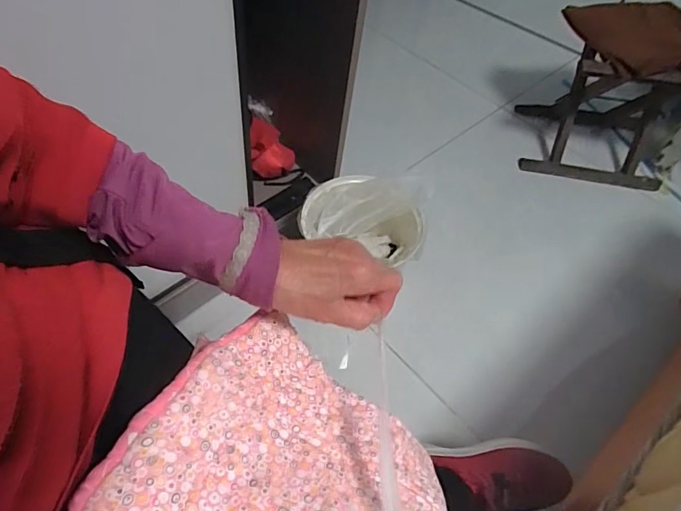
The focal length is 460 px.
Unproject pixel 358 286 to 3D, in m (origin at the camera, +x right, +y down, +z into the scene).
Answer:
(0.011, 0.021, 0.324)

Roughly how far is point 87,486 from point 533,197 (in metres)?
1.229

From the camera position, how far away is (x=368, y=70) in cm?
176.0

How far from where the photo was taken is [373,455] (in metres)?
0.352

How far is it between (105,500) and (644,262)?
125.1 cm

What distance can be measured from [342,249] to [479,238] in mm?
977

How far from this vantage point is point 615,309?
1142 mm

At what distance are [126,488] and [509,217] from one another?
3.817ft

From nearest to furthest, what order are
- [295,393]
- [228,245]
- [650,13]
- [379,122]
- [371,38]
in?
[228,245]
[295,393]
[650,13]
[371,38]
[379,122]

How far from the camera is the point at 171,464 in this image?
0.258 meters

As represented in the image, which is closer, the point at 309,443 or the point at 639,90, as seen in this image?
the point at 309,443

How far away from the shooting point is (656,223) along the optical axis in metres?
1.211

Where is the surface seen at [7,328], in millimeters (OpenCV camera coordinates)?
(-148, 32, 189)

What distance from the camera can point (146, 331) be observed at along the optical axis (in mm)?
796

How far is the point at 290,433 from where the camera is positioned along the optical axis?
0.329 meters

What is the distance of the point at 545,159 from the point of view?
1.284m

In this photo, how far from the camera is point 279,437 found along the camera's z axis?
0.322 metres

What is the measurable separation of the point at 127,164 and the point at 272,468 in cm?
22.1

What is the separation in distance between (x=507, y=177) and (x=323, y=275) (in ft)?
3.572

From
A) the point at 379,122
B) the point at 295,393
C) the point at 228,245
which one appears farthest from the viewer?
the point at 379,122

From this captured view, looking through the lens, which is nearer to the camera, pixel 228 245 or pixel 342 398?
pixel 228 245

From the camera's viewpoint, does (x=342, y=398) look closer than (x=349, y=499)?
No

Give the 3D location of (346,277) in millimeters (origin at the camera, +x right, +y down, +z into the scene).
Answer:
(3, 15, 320)
